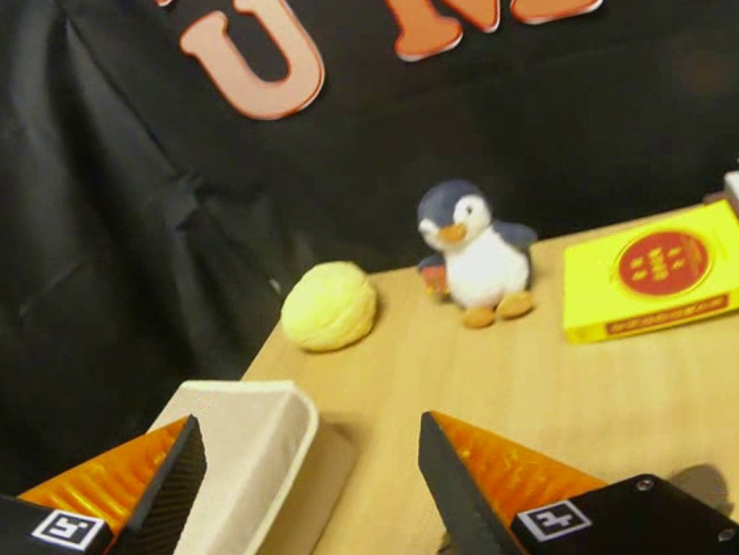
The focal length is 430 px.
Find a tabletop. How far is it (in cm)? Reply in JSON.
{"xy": [635, 400], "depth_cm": 34.5}
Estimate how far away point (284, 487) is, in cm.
35.1
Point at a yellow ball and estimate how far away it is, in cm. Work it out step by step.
Location: (329, 305)
Edges: (280, 332), (373, 285)
Span in pixels = sqrt((373 - 280)^2 + (332 - 285)^2) = 104 px
Actual span ≈ 18.1 cm
Depth = focal length * actual span / span in pixels = 430 * 18.1 / 104 = 74.8 cm
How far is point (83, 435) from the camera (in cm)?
78.5
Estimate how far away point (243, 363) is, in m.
1.273
